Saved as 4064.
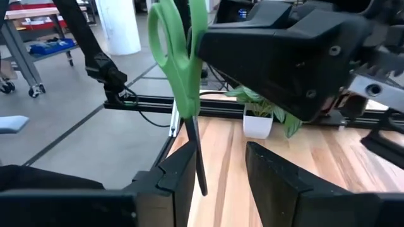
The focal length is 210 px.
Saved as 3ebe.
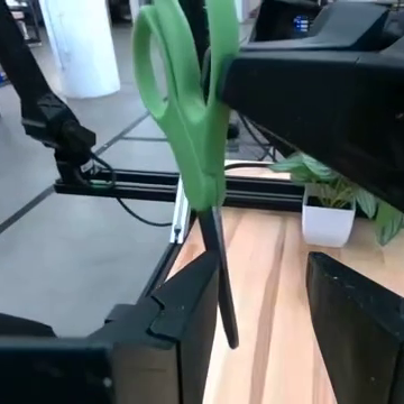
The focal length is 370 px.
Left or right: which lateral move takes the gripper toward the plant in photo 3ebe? Right.
